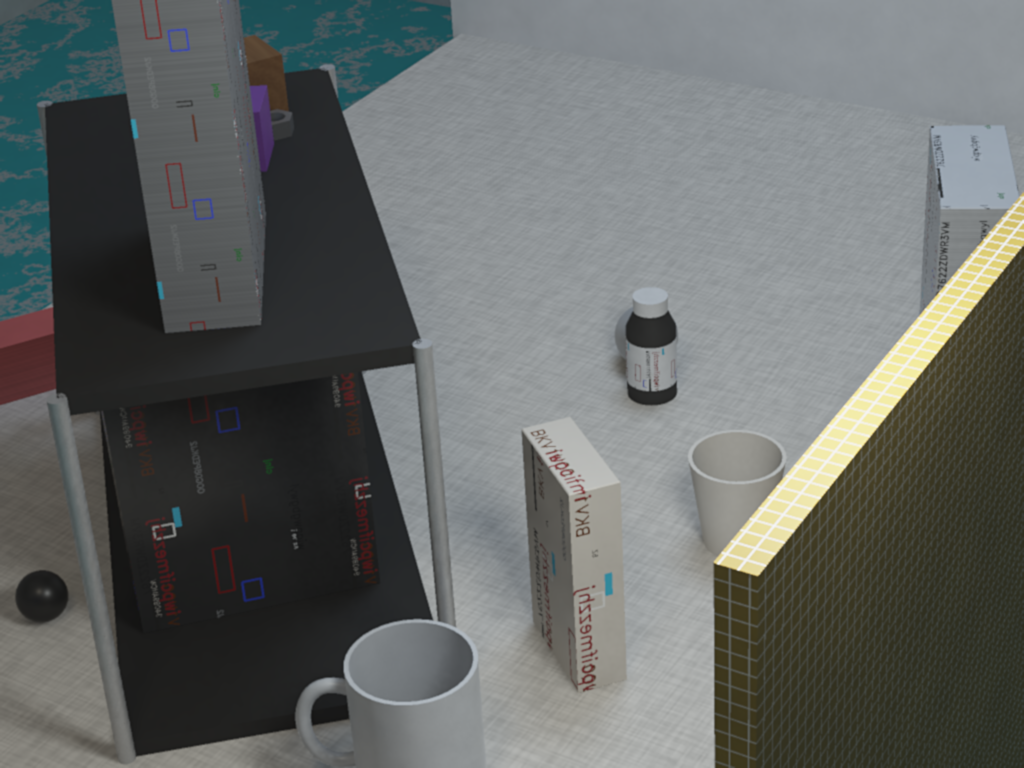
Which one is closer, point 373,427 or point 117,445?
point 117,445

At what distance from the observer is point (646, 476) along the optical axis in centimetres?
172.0

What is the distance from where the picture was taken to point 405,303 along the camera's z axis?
4.538ft

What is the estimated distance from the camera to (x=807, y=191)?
214.7 cm

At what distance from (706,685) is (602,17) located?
1151 mm

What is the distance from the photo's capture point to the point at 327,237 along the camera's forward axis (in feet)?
4.825

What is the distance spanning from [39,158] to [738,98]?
89.90 inches

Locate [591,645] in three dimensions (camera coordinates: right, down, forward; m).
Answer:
(0.056, 0.184, 1.472)

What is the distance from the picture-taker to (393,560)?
1615 mm

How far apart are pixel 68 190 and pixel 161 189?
0.889 ft

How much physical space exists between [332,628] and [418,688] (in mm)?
143

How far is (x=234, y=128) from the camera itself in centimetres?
129.5

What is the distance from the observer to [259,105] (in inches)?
61.11

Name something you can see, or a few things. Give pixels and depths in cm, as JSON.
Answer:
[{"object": "cup", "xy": [732, 481], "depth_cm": 164.2}, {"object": "box", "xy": [575, 553], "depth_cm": 142.6}]

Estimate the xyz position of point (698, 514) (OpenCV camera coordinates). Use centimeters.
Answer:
(14.4, 10.1, 162.2)

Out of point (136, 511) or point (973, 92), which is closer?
point (136, 511)

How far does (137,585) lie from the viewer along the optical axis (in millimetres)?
1530

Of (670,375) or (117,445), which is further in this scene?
(670,375)
